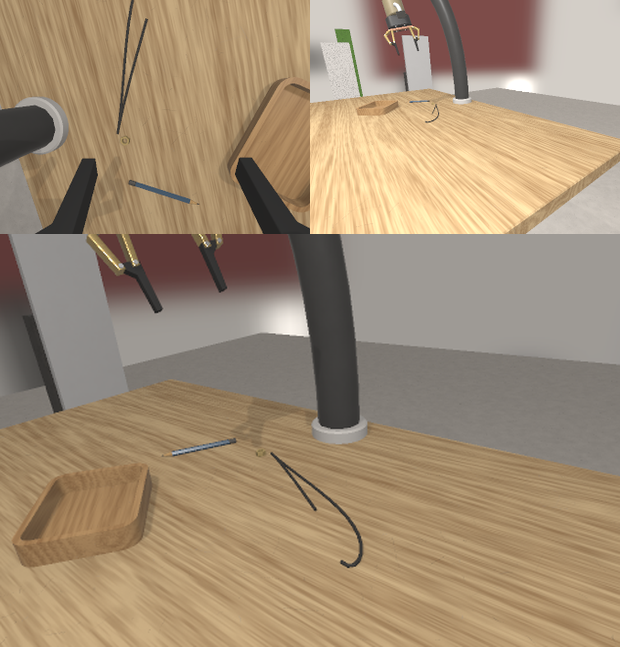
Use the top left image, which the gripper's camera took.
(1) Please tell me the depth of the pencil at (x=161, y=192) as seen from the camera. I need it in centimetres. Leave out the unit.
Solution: 35.2
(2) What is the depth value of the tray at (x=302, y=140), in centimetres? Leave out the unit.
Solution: 32.0
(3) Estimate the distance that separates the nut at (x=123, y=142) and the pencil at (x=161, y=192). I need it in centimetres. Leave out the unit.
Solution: 9.6
